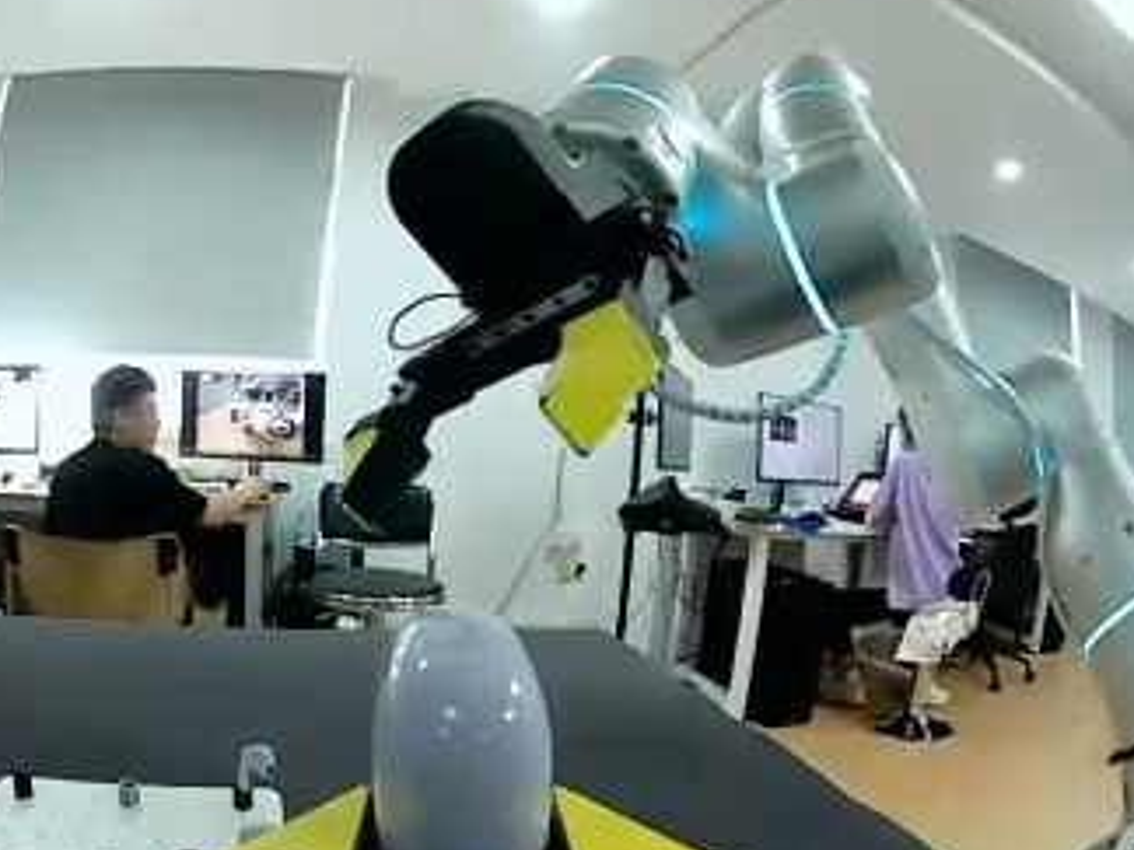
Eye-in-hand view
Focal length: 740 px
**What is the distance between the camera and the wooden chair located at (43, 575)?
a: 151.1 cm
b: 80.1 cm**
a

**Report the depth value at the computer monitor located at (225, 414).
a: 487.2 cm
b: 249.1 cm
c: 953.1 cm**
b

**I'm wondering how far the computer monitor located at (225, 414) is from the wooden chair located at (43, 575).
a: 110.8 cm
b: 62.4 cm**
a

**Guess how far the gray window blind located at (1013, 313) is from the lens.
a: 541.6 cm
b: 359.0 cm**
b

